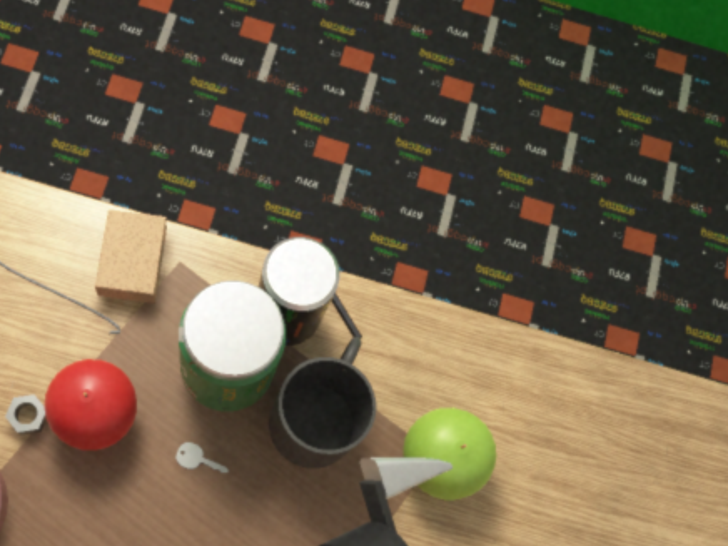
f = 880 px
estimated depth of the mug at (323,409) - 0.826 metres
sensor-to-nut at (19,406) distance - 0.765 metres
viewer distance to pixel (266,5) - 1.979 metres
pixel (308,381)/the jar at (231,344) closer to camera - the jar at (231,344)
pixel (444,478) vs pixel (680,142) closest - pixel (444,478)
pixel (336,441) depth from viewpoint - 0.818 metres
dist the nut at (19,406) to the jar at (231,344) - 0.226 metres
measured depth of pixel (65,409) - 0.716 metres
